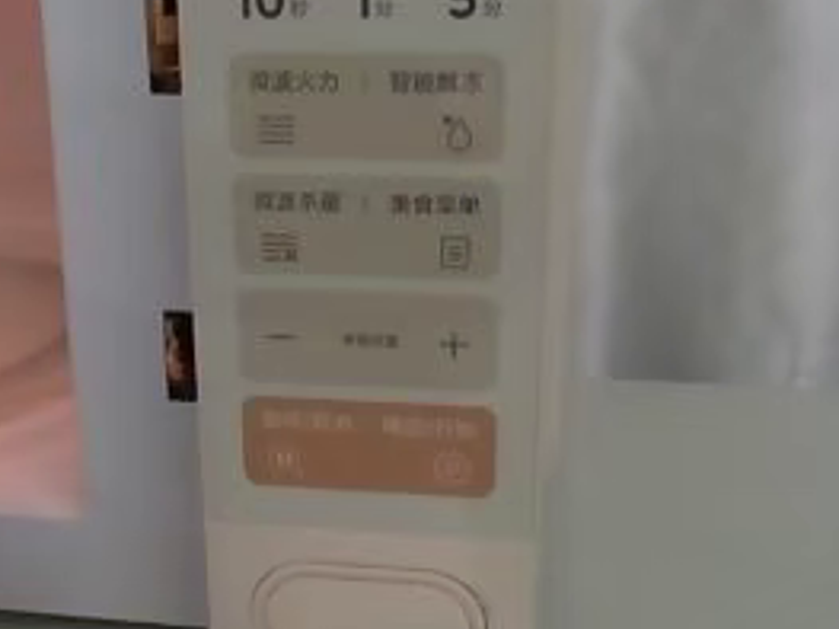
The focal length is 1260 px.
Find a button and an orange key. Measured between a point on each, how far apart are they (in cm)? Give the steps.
Button: pixel (368, 621), depth ≈ 30.7 cm
Orange key: pixel (374, 448), depth ≈ 29.1 cm
Gap in the image plane ≈ 4.4 cm
Depth gap = 30.7 - 29.1 = 1.6 cm
Total distance = √(gap in the image plane² + depth gap²) = √(4.4² + 1.6²) = 4.7 cm
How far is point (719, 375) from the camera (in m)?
0.628
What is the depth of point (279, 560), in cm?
30.6
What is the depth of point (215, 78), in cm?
27.0
